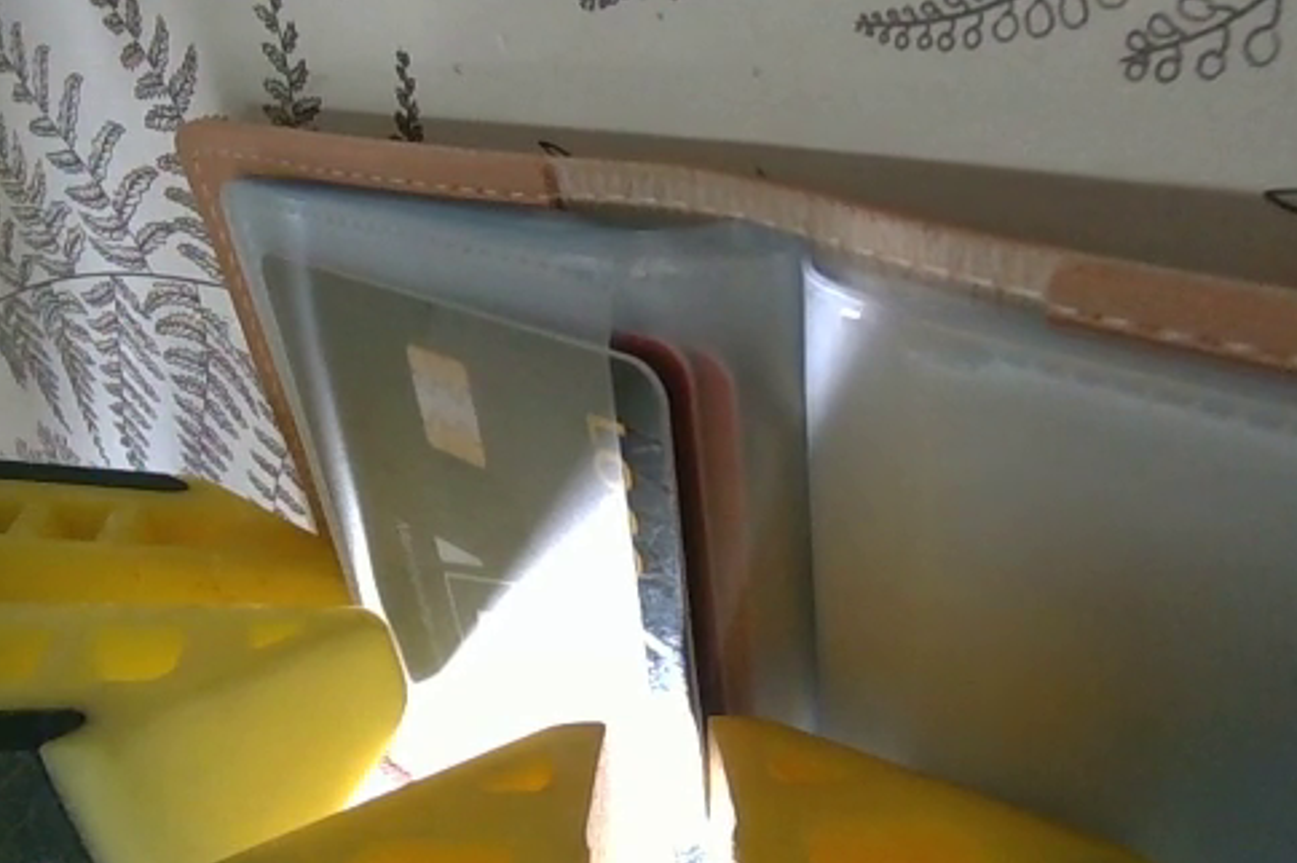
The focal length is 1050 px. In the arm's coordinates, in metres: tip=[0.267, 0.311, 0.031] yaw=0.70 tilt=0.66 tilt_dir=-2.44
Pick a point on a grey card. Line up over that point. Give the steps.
Grey card: at (464, 494)
Where the gripper would land: (696, 731)
Gap right in the picture: about -0.028 m
Gap up in the picture: about 0.016 m
Picture right, in the arm's axes = (cos(yaw), sin(yaw)) = (cos(0.70), sin(0.70)) = (0.765, 0.644)
Picture up, in the arm's axes = (-sin(yaw), cos(yaw)) = (-0.644, 0.765)
Move = gap right * picture right + gap up * picture up = -0.028 * (0.765, 0.644) + 0.016 * (-0.644, 0.765) = (-0.032, -0.006) m
Target = tip + move = (0.267, 0.311) + (-0.032, -0.006) = (0.235, 0.305) m
Length of the move = sqrt((-0.032)^2 + (-0.006)^2) = 0.033 m
Lined up to begin with (within 0.02 m)? 0.033 >= 0.02, so no
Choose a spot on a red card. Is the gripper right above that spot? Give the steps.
Red card: at (711, 507)
Where the gripper would land: (696, 731)
Gap right in the picture: about 0.001 m
Gap up in the picture: about 0.025 m
Picture right, in the arm's axes = (cos(yaw), sin(yaw)) = (cos(0.70), sin(0.70)) = (0.765, 0.644)
Picture up, in the arm's axes = (-sin(yaw), cos(yaw)) = (-0.644, 0.765)
Move = gap right * picture right + gap up * picture up = 0.001 * (0.765, 0.644) + 0.025 * (-0.644, 0.765) = (-0.015, 0.020) m
Target = tip + move = (0.267, 0.311) + (-0.015, 0.020) = (0.252, 0.331) m
Length of the move = sqrt((-0.015)^2 + 0.020^2) = 0.025 m
Lined up (within 0.02 m)? 0.025 >= 0.02, so no
